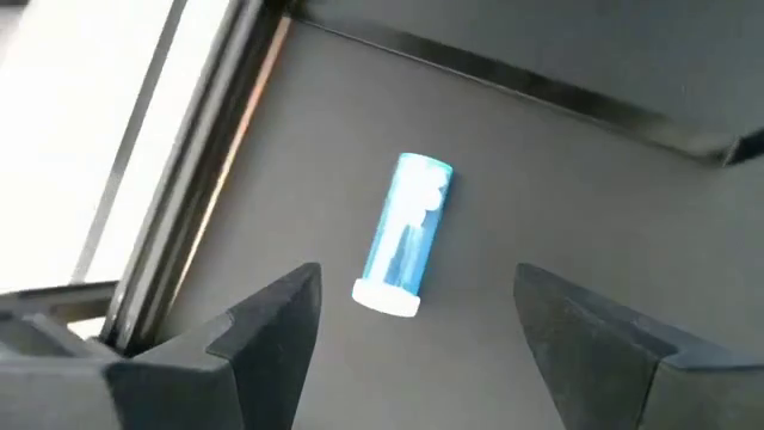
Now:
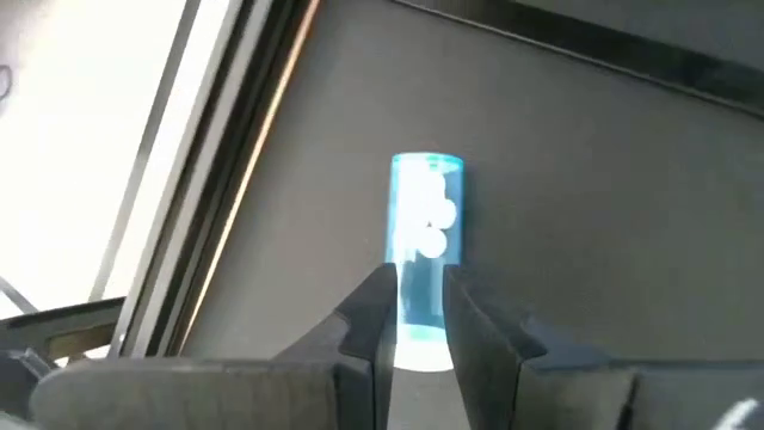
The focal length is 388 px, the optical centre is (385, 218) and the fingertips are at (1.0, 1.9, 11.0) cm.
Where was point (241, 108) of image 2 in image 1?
[222, 117]
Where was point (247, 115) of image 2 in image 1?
[226, 124]
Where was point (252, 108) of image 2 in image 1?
[230, 118]
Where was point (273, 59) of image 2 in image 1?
[247, 79]
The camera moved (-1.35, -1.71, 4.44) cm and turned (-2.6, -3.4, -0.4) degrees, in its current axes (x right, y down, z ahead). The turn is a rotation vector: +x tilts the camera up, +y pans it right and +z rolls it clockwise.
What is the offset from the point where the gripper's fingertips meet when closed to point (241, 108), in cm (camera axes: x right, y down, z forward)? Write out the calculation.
Same point in image 1: (222, 117)
Lens distortion: small
Without the rotation = (222, 117) rotated by (2.6, 3.4, 0.4) degrees = (247, 99)
Parallax in y = 99 - 108 = -9 px, too small to triangulate
Depth by eye ≈ 14.8 cm
Right of the camera = (x - centre x) × depth / focal length = (241 - 385) × 14.8 / 388 = -5.5 cm
Down from the camera = (y - centre y) × depth / focal length = (108 - 218) × 14.8 / 388 = -4.2 cm
Offset = (right, down, depth) - fingertips = (-5.5, -4.2, 14.8) - (1.0, 1.9, 11.0) = (-6.5, -6.1, 3.8) cm
Would closing now pinch that exact spot? no
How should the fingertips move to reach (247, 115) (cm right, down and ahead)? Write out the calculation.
Same point in image 1: (226, 124)
Lens distortion: small
Without the rotation = (226, 124) rotated by (2.6, 3.4, 0.4) degrees = (251, 106)
Parallax in y = 106 - 115 = -9 px, too small to triangulate
Depth by eye ≈ 15.0 cm
Right of the camera = (x - centre x) × depth / focal length = (247 - 385) × 15.0 / 388 = -5.3 cm
Down from the camera = (y - centre y) × depth / focal length = (115 - 218) × 15.0 / 388 = -4.0 cm
Offset = (right, down, depth) - fingertips = (-5.3, -4.0, 15.0) - (1.0, 1.9, 11.0) = (-6.3, -5.9, 4.0) cm
Would closing now pinch that exact spot? no
